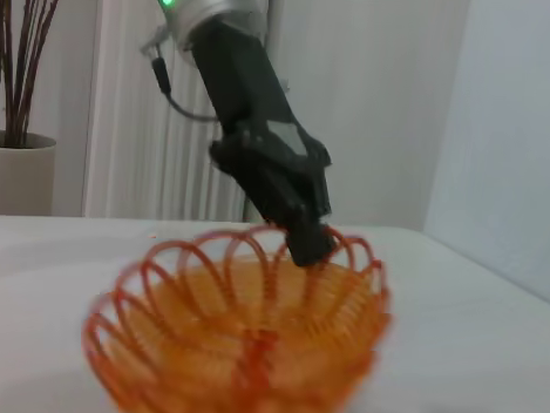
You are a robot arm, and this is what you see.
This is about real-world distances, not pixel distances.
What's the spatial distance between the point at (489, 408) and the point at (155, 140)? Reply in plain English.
Just about 57.7 inches.

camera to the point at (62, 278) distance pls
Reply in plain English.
About 23.6 inches from the camera.

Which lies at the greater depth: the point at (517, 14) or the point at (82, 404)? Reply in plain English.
The point at (517, 14) sits farther back.

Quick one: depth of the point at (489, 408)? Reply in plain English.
The camera is 18.8 inches from the point at (489, 408).

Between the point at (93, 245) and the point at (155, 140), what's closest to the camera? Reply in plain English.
The closer one is the point at (93, 245).

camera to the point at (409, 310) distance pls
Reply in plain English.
25.1 inches.

